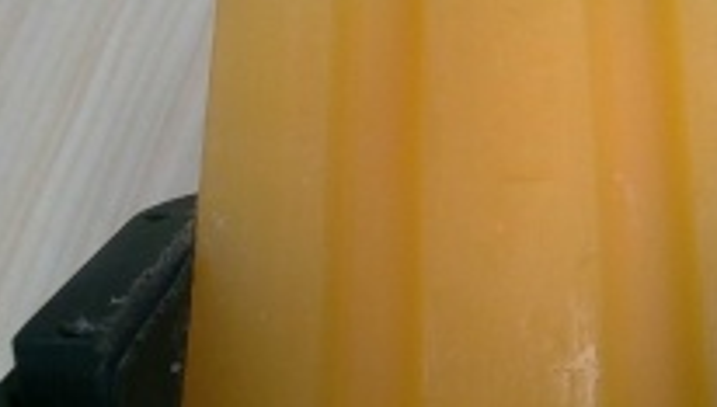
* **closer: the spot at (147, 196) or the spot at (492, 311):** The spot at (492, 311)
* **the spot at (701, 300) depth estimate:** 8 cm
* **the spot at (513, 189) z distance from camera:** 8 cm
* **the spot at (120, 318) depth (from camera):** 7 cm
